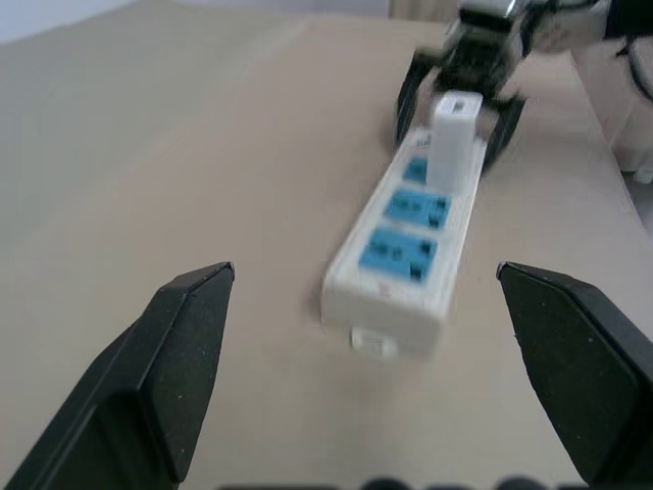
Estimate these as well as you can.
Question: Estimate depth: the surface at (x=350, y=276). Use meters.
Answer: Approx. 0.191 m

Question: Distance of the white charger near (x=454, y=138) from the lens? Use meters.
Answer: Approx. 0.223 m

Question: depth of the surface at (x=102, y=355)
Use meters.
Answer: Approx. 0.063 m

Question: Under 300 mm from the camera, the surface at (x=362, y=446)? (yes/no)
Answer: Yes

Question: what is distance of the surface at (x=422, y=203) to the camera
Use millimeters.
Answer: Approx. 233 mm

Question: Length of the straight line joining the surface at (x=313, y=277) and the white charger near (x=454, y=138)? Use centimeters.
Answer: Approx. 10.9 cm

